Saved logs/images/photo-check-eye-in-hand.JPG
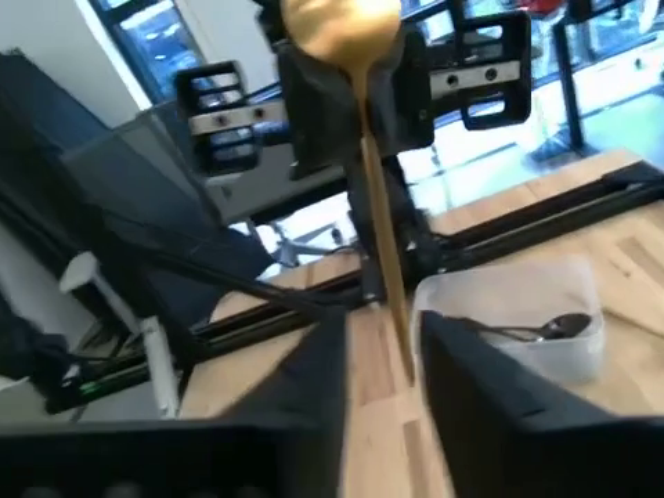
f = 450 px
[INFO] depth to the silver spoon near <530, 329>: 49 cm
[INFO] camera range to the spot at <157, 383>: 66 cm
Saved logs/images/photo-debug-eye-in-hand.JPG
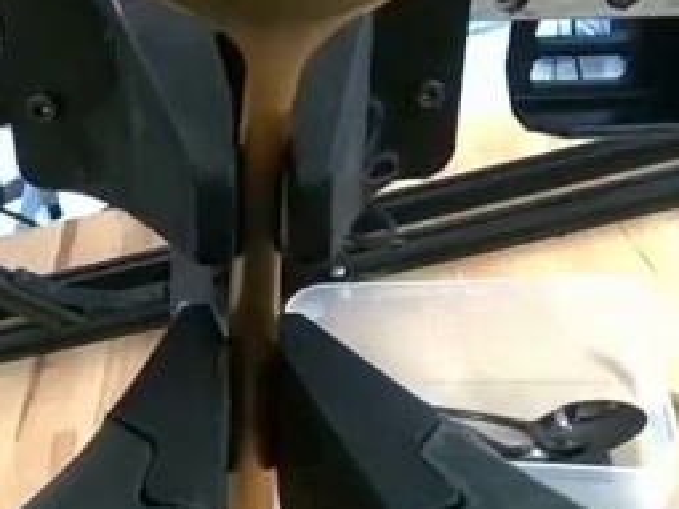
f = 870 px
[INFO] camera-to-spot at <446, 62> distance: 15 cm
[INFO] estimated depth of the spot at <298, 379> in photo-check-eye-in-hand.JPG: 7 cm
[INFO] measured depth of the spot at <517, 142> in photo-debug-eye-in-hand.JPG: 70 cm
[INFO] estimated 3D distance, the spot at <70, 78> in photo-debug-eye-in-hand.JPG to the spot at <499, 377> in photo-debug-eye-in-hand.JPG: 39 cm
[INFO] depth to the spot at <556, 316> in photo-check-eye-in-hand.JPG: 48 cm
